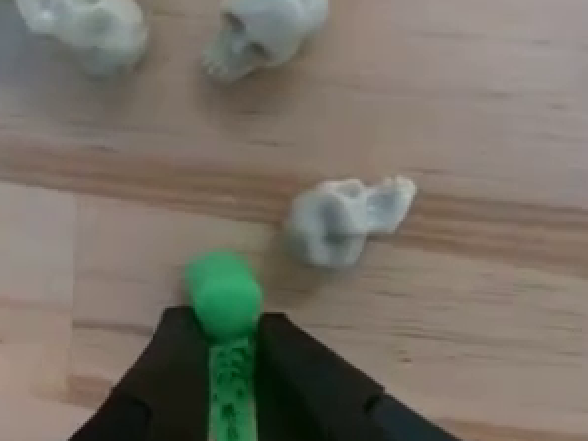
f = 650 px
Q: Is it more than 20 centimeters from the camera to the point at <455, 233>? Reply YES or NO.
A: NO.
Q: Is it more than 5 centimeters from the camera to the small green trinket at <225, 293>? Reply YES or NO.
A: YES.
Q: Is it more than 5 centimeters from the camera to the point at <384, 144>? Reply YES or NO.
A: YES.
Q: Is it more than 20 centimeters from the camera to the point at <561, 215>? Reply YES or NO.
A: NO.
Q: Is it more than 8.2 centimeters from the camera to the point at <110, 318>? Reply YES or NO.
A: YES.
Q: Is it more than 5.6 centimeters from the camera to the point at <283, 82>? Reply YES or NO.
A: YES.
